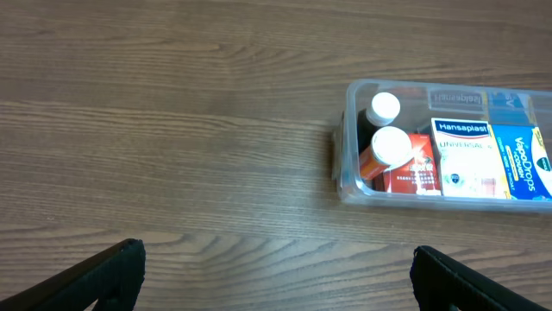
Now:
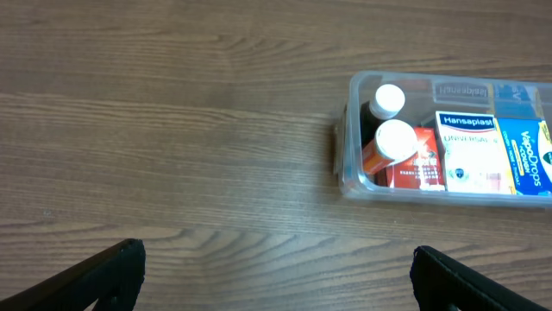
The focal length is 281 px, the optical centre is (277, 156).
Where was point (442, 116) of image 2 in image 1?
[437, 122]
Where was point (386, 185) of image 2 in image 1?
[384, 190]
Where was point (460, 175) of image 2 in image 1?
[455, 181]
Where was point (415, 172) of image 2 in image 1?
[411, 177]
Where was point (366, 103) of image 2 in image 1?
[363, 110]
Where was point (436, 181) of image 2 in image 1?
[433, 186]
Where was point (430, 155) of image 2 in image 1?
[426, 161]
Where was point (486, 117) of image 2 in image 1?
[481, 123]
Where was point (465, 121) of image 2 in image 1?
[460, 127]
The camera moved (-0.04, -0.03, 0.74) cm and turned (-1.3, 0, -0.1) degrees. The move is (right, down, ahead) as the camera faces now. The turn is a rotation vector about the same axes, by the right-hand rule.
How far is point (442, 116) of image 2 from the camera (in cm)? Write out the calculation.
In image 1: (437, 122)
Lens distortion: small
Corrected for the turn = (437, 122) rotated by (1.3, 0, 0.1) degrees = (438, 116)
Shift in x = 438 - 442 = -4 px, too small to triangulate
Depth ≈ 35.2 cm
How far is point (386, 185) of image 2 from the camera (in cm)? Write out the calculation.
In image 1: (384, 190)
Lens distortion: small
Corrected for the turn = (384, 190) rotated by (1.3, 0, 0.1) degrees = (384, 184)
Shift in x = 384 - 386 = -2 px, too small to triangulate
Depth ≈ 32.8 cm
